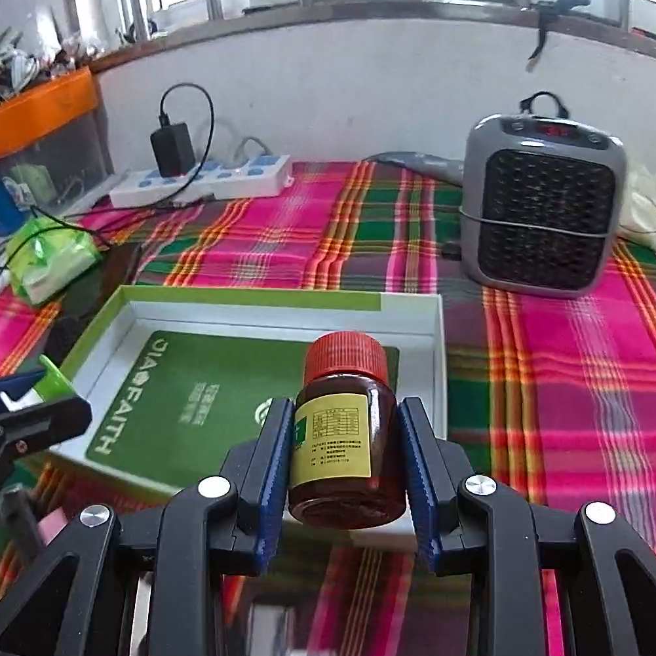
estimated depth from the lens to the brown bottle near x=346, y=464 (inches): 3.6
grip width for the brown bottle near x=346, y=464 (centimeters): 2.8
